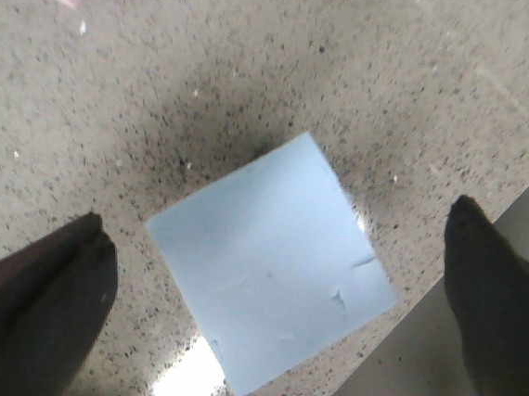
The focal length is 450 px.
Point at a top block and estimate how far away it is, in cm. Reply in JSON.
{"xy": [274, 271], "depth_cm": 13.9}
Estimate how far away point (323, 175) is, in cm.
14.4
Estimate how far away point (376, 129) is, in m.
0.265
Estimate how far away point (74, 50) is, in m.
0.258
